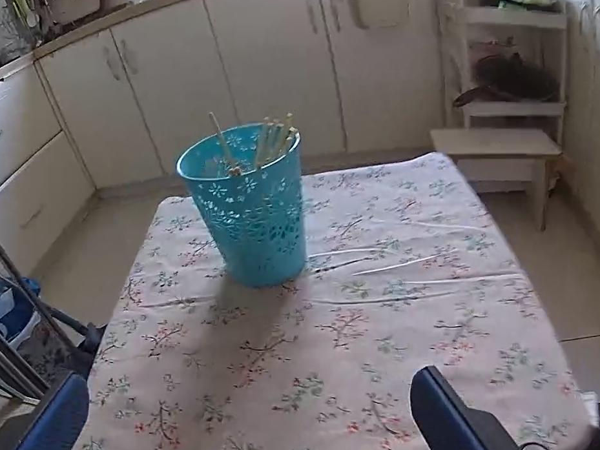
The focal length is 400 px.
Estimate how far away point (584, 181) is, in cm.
85.5
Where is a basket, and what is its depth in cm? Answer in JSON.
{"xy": [252, 214], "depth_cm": 40.1}
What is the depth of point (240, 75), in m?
1.28
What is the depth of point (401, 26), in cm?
104.0
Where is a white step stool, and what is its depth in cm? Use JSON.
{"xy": [475, 150], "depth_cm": 90.4}
